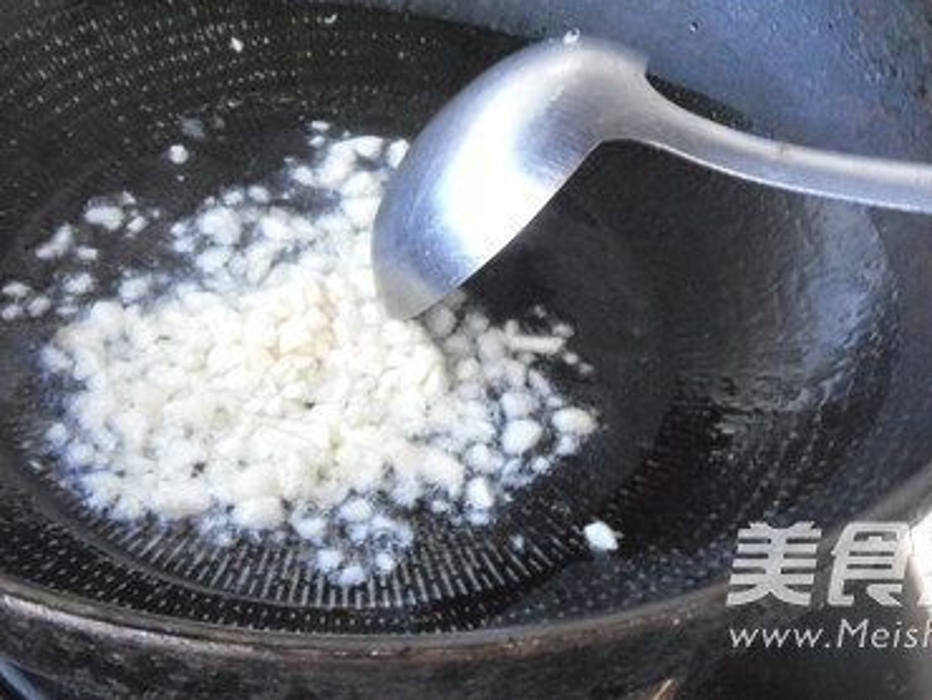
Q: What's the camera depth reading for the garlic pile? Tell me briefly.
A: The depth is 51.9 cm.
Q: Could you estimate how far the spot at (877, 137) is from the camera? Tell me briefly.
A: I'd estimate 54.0 cm.
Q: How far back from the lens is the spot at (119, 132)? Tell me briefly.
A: Maybe 57.5 cm.
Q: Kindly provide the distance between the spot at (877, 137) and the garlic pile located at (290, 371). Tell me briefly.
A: 14.5 cm
